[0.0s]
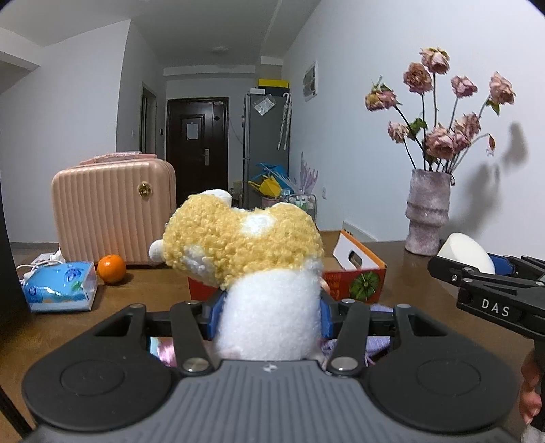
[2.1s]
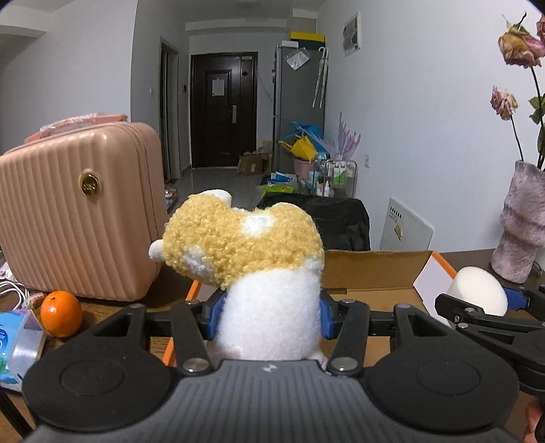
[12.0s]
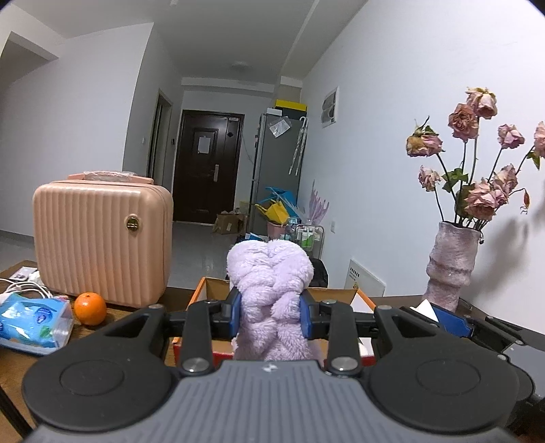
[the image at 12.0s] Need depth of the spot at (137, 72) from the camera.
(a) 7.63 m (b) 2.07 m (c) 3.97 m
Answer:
b
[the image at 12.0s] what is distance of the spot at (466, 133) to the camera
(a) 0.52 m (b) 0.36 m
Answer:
b
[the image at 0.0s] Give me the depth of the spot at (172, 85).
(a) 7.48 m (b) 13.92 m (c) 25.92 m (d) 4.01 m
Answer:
d
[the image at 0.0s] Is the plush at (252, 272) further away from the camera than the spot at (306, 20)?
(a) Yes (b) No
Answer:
b
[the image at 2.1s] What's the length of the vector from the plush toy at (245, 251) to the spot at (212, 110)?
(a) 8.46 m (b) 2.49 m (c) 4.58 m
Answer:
c
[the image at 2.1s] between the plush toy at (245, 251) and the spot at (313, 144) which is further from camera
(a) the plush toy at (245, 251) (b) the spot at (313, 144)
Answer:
b
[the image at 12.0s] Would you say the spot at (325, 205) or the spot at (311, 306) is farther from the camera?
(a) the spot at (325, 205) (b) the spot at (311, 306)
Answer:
a
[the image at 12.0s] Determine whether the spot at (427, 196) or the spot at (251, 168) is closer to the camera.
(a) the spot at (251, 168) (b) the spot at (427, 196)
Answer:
b
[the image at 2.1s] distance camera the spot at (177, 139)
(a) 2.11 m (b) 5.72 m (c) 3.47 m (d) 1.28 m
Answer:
c
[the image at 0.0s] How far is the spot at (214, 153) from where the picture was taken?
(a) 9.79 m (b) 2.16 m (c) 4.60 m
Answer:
c
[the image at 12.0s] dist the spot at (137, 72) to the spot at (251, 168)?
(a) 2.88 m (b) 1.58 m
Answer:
a
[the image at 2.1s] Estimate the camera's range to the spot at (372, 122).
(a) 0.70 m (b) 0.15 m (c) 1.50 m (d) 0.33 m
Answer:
c
